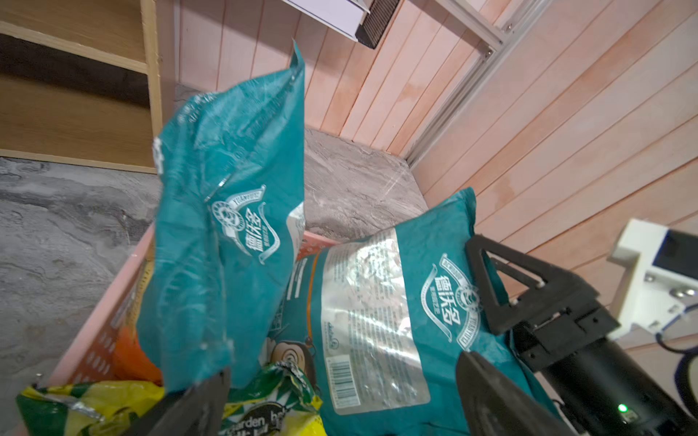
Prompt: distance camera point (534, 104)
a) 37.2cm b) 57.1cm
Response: b

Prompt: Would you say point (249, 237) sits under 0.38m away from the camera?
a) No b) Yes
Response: b

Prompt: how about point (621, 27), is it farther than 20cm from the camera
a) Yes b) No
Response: a

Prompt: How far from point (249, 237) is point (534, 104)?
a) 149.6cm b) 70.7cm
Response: b

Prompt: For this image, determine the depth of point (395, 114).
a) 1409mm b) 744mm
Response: b

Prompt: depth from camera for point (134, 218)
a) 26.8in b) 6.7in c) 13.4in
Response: c

